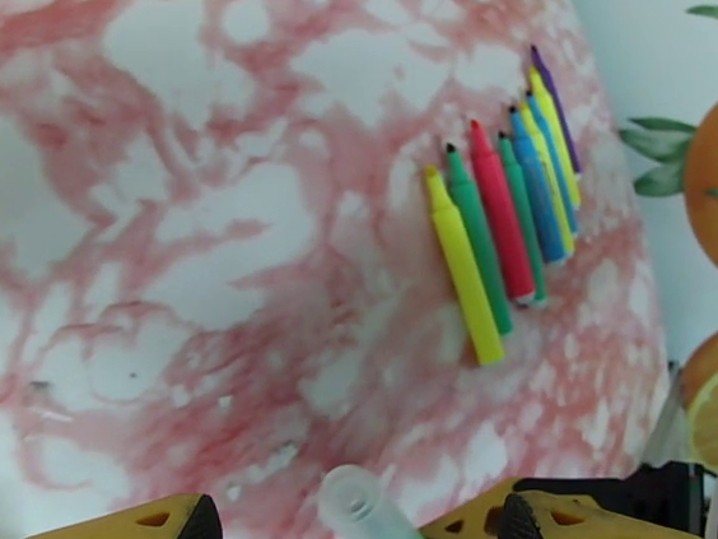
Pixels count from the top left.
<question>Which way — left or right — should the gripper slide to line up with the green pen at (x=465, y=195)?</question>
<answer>right</answer>
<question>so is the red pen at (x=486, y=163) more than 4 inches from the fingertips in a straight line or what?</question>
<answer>yes</answer>
